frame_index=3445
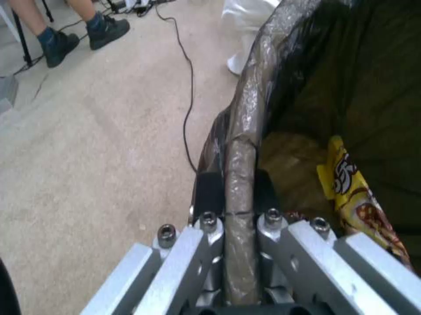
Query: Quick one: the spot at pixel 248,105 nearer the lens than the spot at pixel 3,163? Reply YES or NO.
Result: YES
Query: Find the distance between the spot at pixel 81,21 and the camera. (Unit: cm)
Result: 166.3 centimetres
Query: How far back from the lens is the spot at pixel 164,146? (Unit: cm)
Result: 81.4 centimetres
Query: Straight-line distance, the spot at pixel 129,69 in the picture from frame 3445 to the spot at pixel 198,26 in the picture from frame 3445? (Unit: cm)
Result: 46.8 centimetres
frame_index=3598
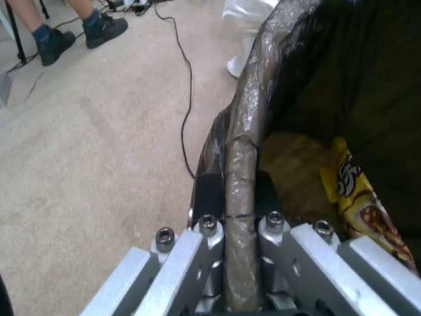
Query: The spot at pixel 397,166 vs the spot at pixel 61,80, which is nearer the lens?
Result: the spot at pixel 397,166
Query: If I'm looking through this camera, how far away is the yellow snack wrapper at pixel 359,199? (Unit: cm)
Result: 23.3 centimetres
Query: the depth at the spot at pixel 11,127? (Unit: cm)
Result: 103.3 centimetres
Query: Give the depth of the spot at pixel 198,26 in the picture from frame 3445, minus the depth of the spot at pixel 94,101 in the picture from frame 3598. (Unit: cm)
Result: 25.8 centimetres
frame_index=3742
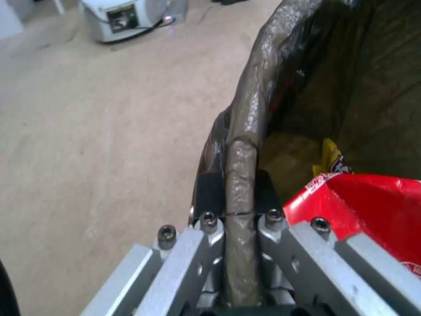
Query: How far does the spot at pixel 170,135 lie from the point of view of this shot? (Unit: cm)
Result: 85.8 centimetres
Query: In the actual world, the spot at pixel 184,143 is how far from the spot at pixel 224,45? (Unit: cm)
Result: 58.2 centimetres
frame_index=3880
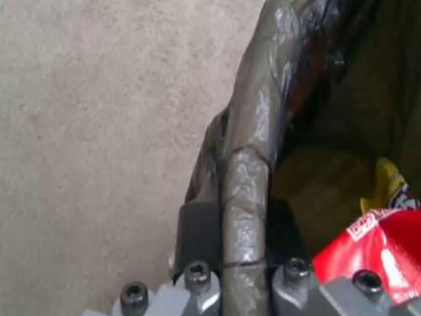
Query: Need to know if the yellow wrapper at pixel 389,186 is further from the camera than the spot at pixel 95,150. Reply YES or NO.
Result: NO
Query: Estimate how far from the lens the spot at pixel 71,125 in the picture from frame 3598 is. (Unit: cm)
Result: 97.3 centimetres
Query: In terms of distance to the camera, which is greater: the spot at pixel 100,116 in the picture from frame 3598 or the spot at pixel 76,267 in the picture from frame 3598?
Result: the spot at pixel 100,116 in the picture from frame 3598
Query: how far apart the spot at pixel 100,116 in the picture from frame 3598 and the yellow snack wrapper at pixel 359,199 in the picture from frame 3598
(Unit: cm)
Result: 100.7 centimetres
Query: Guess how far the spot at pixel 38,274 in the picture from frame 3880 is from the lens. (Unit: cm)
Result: 35.0 centimetres
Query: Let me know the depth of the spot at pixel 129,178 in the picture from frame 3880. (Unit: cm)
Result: 40.2 centimetres
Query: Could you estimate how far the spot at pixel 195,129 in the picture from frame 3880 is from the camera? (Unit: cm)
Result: 43.5 centimetres
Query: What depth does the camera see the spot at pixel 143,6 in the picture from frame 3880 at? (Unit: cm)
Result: 51.3 centimetres
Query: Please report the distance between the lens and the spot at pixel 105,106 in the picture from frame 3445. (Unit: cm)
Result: 101.5 centimetres
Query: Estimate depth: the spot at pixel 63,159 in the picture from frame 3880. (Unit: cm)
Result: 40.3 centimetres
